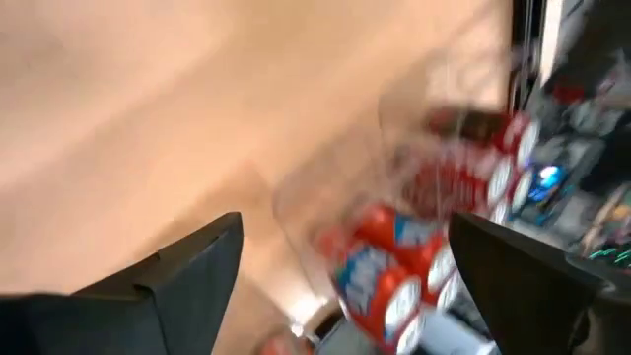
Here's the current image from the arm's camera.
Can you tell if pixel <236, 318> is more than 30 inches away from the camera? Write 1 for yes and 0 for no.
0
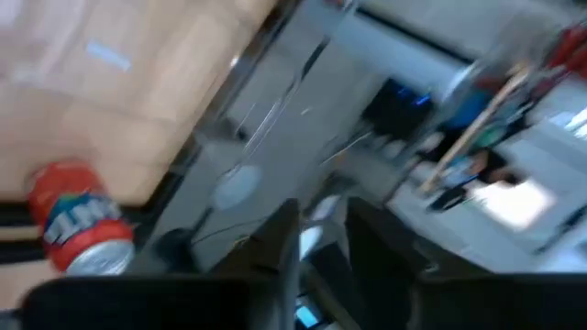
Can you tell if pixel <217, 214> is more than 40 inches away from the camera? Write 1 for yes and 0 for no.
1
